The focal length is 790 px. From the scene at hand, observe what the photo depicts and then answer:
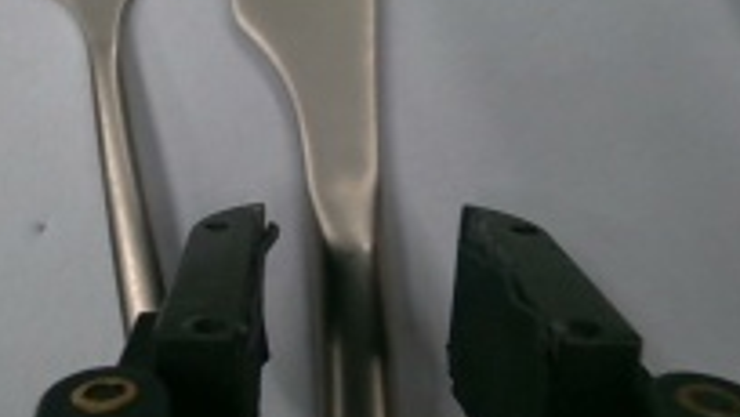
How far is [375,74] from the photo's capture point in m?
0.115

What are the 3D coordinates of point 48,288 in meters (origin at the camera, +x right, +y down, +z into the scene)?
(-0.047, 0.012, 0.110)

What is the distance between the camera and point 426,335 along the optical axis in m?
0.116

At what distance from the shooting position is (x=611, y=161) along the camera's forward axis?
11.9cm

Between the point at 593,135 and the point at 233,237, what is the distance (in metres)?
0.058

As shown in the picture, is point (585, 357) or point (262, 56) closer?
point (585, 357)

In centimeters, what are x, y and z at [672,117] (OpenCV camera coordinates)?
(4.3, -1.3, 11.9)

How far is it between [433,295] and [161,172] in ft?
0.142

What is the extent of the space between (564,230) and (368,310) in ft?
0.100

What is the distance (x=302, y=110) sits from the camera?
114mm

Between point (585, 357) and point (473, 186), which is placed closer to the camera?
point (585, 357)

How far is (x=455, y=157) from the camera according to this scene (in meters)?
0.116

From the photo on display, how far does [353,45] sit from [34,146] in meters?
0.049

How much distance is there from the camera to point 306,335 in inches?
4.46

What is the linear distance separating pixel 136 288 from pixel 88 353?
0.039ft

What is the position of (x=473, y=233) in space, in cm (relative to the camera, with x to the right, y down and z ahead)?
(1.2, 0.3, 9.2)

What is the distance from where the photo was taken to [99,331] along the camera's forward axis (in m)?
0.111

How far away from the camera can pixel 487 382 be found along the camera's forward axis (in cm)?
8.4

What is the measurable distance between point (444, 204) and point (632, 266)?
2.9cm

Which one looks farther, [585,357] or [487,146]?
[487,146]

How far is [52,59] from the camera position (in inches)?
4.34
